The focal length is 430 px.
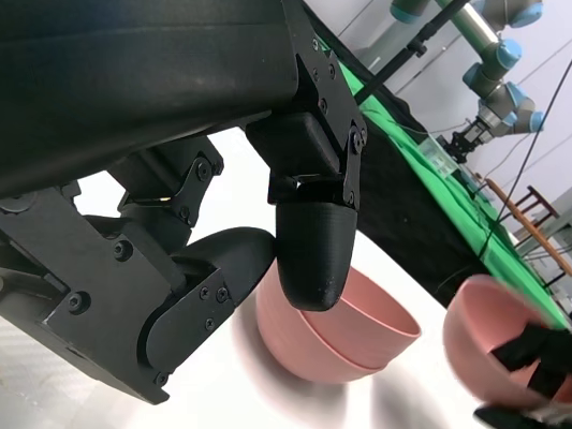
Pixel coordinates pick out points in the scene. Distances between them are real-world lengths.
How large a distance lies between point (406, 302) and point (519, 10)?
1470mm

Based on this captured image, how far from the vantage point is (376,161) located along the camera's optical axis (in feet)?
3.095

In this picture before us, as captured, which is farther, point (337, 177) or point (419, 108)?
point (419, 108)

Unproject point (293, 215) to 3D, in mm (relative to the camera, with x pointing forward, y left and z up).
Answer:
(132, -2, 0)

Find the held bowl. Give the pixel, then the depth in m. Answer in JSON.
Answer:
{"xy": [472, 353], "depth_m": 0.310}

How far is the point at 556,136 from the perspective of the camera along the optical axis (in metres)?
2.000

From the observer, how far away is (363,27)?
5.731 feet

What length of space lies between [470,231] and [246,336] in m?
0.832

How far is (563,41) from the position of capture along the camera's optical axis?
182.1 centimetres

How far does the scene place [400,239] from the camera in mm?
1003

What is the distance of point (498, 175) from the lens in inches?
79.31

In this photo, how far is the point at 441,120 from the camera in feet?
6.064

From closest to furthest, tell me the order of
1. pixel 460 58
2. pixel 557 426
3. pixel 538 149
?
pixel 557 426 → pixel 460 58 → pixel 538 149

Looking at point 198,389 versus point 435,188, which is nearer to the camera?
point 198,389

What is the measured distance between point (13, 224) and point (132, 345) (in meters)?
0.037

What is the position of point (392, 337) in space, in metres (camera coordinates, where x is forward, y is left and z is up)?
(0.270, -0.068, -0.079)

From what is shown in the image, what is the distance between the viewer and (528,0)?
150.4 centimetres

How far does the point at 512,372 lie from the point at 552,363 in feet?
0.106
